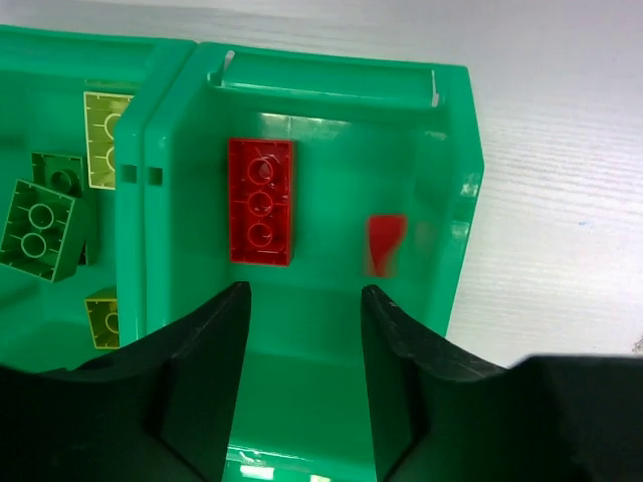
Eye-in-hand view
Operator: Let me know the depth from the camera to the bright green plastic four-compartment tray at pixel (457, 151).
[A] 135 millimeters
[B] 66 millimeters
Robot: A
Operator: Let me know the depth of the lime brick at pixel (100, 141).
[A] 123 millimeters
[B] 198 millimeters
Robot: B
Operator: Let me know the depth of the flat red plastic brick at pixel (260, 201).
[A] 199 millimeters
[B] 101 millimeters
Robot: A
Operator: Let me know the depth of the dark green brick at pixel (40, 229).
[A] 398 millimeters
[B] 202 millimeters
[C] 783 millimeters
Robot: B
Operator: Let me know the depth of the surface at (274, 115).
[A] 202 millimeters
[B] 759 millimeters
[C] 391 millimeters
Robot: A
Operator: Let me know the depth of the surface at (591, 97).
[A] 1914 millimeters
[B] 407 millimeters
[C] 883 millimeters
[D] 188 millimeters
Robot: D
